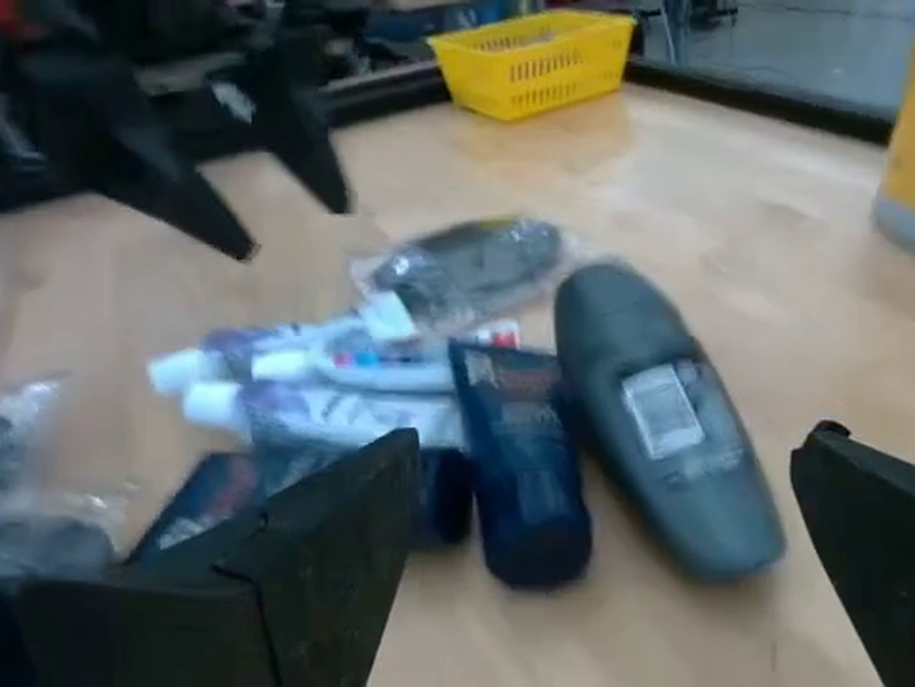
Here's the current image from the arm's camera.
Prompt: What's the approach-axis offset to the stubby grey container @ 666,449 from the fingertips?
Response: 5.1 cm.

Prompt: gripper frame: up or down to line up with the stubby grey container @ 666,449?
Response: Down.

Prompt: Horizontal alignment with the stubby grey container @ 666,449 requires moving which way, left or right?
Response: Right.

